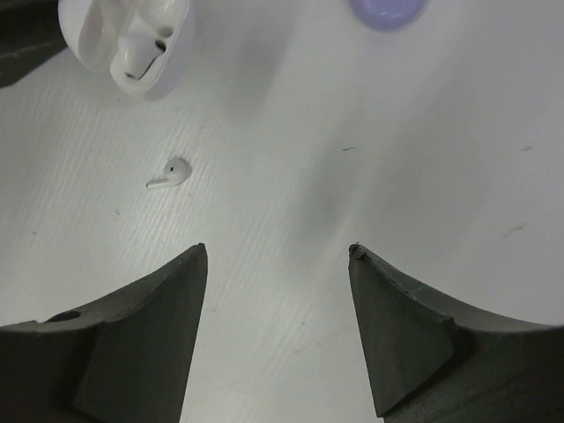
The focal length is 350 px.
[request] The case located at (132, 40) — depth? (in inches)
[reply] 5.0 in
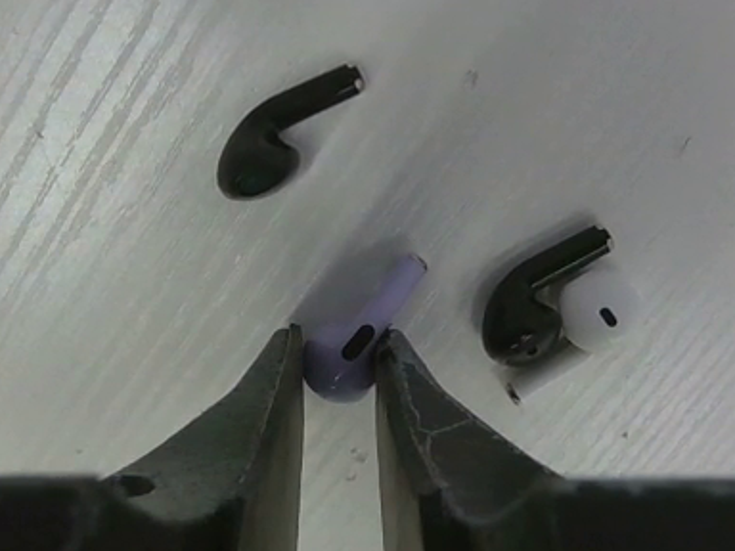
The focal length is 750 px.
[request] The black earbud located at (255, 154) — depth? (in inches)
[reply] 5.1 in
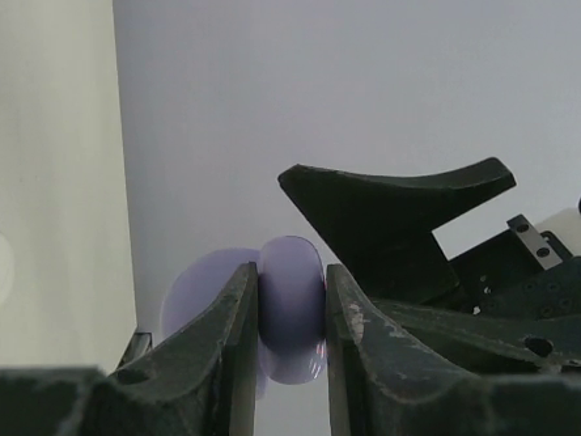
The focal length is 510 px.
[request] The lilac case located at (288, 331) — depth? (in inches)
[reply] 5.7 in
